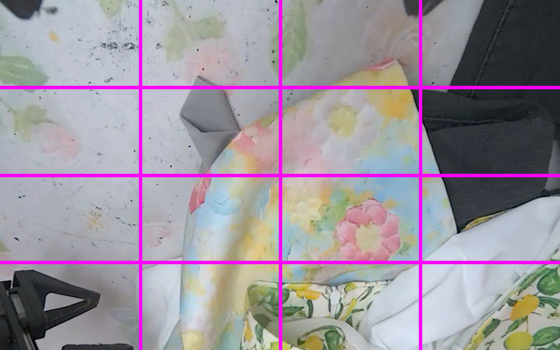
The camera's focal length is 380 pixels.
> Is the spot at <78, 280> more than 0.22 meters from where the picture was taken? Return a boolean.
True
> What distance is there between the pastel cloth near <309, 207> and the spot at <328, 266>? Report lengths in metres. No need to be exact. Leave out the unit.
0.04
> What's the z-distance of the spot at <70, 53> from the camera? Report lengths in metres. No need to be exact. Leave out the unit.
0.29
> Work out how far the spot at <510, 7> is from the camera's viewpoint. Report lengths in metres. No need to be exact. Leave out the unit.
0.31
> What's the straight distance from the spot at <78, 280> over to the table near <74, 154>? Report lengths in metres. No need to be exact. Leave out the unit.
0.17
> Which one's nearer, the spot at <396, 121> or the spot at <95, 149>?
spot at <396, 121>
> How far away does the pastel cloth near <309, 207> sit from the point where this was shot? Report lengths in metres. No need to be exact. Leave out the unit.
0.29
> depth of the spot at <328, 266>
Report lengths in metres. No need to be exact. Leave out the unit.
0.30
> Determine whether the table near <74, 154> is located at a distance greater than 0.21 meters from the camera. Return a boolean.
True
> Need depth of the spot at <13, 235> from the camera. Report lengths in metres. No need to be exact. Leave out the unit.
0.37
